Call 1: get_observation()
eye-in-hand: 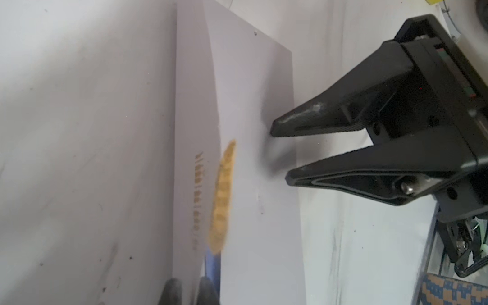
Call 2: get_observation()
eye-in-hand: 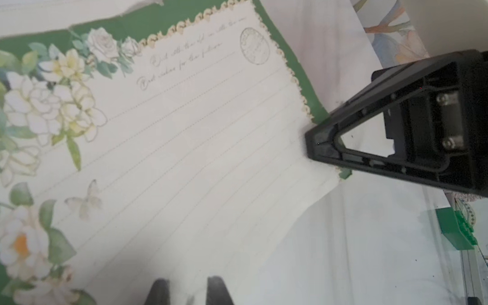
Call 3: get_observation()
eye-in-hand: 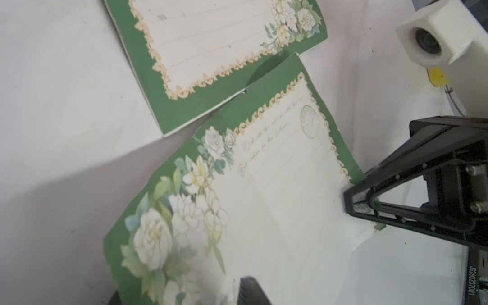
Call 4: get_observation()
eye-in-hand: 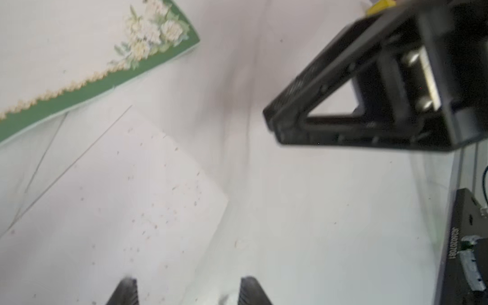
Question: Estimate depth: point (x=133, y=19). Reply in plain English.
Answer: Measured from the camera, point (x=133, y=19) is 20.6 centimetres away.

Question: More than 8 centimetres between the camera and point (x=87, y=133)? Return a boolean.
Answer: true

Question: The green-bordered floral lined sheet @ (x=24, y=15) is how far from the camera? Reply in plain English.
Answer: The green-bordered floral lined sheet @ (x=24, y=15) sits 15.6 centimetres from the camera.

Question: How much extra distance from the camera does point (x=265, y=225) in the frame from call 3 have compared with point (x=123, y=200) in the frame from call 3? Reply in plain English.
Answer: The front-to-back separation from point (x=123, y=200) in the frame from call 3 back to point (x=265, y=225) in the frame from call 3 is 5.3 centimetres.

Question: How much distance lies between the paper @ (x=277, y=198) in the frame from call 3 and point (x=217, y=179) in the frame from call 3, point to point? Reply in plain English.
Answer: From the paper @ (x=277, y=198) in the frame from call 3 to point (x=217, y=179) in the frame from call 3 it is 4.5 centimetres.

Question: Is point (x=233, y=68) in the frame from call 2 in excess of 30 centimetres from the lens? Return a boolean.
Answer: false

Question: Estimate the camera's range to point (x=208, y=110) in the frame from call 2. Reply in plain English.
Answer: The distance from the camera to point (x=208, y=110) in the frame from call 2 is 13.9 centimetres.

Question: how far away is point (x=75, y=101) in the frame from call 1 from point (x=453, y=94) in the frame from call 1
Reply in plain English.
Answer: The distance separating point (x=453, y=94) in the frame from call 1 and point (x=75, y=101) in the frame from call 1 is roughly 17.4 centimetres.

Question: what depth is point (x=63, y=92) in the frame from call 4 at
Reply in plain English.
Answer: The camera depth at point (x=63, y=92) in the frame from call 4 is 15.9 centimetres.

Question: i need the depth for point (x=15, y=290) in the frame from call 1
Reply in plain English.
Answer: The camera sees point (x=15, y=290) in the frame from call 1 at a depth of 9.7 centimetres.

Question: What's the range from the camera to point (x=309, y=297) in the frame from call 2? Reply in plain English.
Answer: Seen from the camera, point (x=309, y=297) in the frame from call 2 lies at a depth of 17.6 centimetres.

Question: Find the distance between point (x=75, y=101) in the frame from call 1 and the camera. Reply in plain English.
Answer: The camera's distance to point (x=75, y=101) in the frame from call 1 comes out to 11.5 centimetres.

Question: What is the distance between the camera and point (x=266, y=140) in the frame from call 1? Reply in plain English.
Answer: Measured from the camera, point (x=266, y=140) in the frame from call 1 is 19.2 centimetres away.

